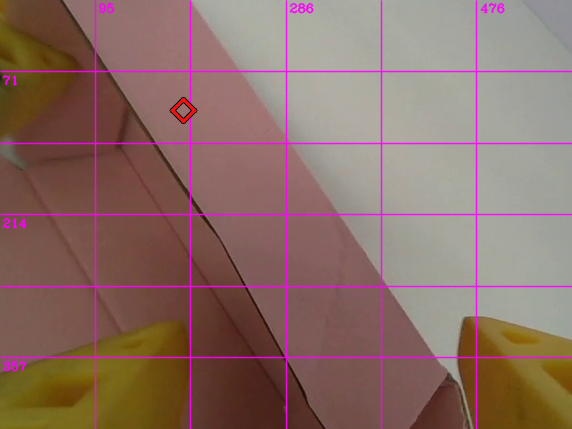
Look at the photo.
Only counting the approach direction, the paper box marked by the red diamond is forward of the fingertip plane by 3.8 centimeters.
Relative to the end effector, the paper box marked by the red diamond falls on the left.
